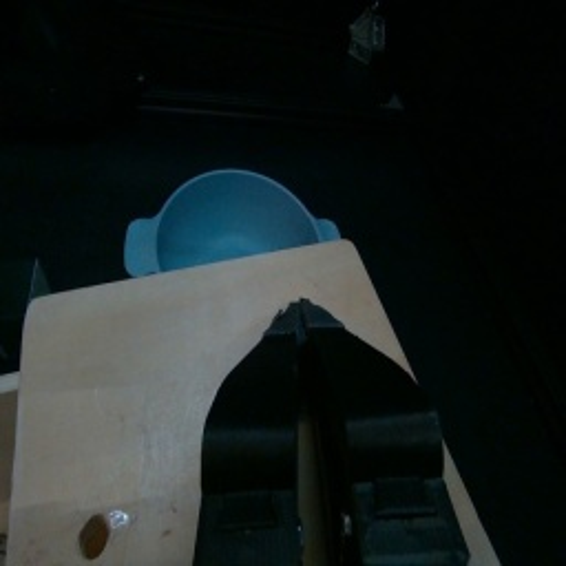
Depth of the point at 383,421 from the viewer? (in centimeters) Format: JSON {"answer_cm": 7}
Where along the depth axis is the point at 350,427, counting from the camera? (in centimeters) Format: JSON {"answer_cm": 7}
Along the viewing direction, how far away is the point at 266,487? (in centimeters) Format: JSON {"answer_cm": 7}
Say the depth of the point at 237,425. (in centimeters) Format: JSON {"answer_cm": 7}
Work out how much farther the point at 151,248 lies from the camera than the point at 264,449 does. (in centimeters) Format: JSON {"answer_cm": 15}
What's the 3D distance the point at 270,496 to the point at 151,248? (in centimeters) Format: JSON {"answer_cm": 18}
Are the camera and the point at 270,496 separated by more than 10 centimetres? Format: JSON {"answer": false}
